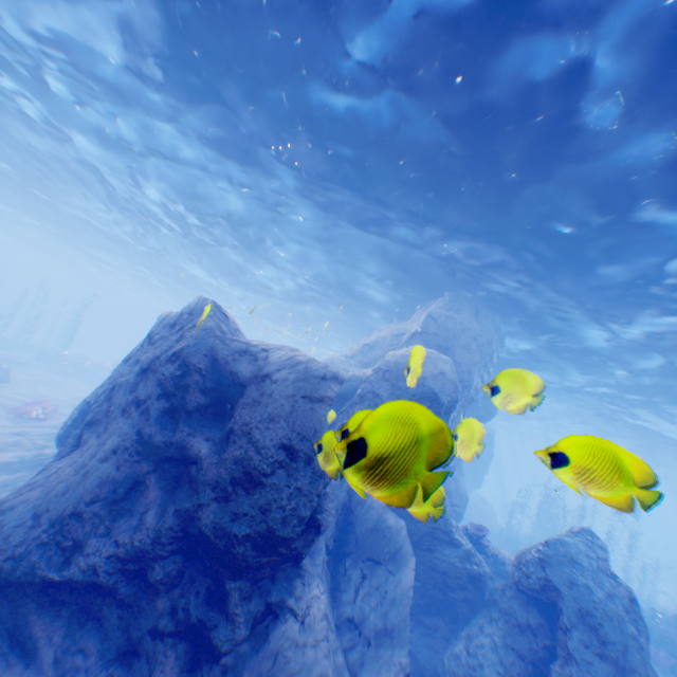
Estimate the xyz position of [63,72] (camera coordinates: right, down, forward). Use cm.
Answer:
(-907, -879, 1119)

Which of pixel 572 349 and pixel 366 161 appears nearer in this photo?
pixel 366 161

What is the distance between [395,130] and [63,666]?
1214cm

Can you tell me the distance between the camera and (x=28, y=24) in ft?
32.1

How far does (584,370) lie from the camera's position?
19.0 metres

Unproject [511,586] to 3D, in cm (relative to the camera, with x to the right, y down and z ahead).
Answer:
(437, 627, 856)

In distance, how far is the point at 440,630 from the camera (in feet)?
30.6

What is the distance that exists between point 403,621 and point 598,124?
36.4ft

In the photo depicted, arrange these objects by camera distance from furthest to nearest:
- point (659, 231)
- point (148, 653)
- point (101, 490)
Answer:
point (659, 231), point (101, 490), point (148, 653)

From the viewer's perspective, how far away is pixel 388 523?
8781 mm

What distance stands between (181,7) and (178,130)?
4.72m

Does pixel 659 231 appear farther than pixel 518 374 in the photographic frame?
Yes

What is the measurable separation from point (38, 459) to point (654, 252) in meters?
19.8

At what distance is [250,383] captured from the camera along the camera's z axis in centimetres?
630

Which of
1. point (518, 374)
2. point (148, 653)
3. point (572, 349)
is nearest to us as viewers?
point (518, 374)

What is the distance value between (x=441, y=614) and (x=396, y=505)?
10.8m

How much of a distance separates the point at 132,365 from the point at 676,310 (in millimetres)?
16725

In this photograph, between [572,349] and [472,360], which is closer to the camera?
[472,360]

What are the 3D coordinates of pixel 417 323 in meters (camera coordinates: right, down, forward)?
(3.48, -0.68, 14.95)

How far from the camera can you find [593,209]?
876cm

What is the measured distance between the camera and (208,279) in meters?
30.6

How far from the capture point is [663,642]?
13906 millimetres

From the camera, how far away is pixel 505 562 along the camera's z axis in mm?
11172
